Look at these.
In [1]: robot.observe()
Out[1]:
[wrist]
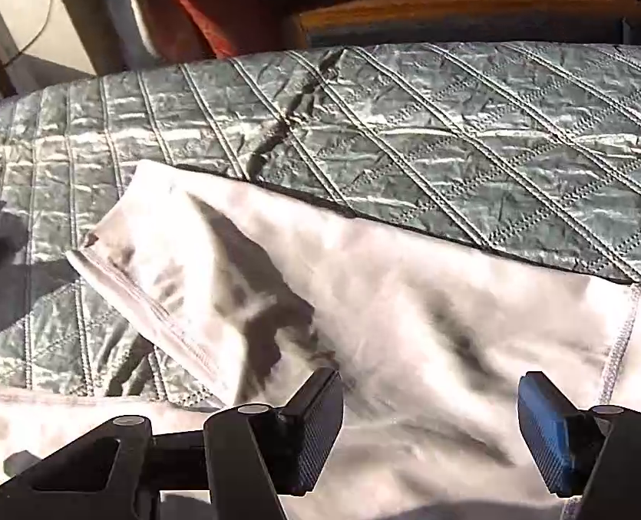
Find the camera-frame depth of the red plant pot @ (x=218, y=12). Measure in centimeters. 104.2 cm
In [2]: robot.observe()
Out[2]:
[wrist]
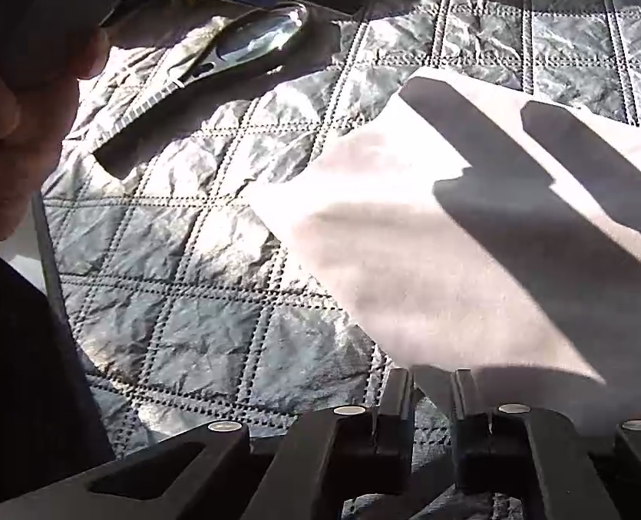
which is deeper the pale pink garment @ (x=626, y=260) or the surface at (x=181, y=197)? the surface at (x=181, y=197)
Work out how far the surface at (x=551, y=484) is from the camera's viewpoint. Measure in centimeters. 6.7 cm
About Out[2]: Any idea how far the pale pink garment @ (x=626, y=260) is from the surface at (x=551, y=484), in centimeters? 11.9 cm
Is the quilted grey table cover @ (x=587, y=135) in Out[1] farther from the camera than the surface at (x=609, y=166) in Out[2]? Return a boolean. true
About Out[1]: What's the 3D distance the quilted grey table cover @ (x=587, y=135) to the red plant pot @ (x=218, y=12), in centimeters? 88.7 cm
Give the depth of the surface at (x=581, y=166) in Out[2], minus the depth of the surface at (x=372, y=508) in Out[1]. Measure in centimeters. -4.0 cm
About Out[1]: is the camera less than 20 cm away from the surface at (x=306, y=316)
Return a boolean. false
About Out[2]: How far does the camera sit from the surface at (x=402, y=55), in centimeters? 30.3 cm
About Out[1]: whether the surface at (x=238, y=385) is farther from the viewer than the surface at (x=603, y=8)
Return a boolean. false
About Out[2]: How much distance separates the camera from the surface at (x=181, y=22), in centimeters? 41.2 cm
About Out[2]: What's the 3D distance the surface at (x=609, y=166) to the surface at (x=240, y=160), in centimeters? 17.9 cm
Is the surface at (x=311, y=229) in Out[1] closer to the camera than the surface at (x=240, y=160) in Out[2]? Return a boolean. false
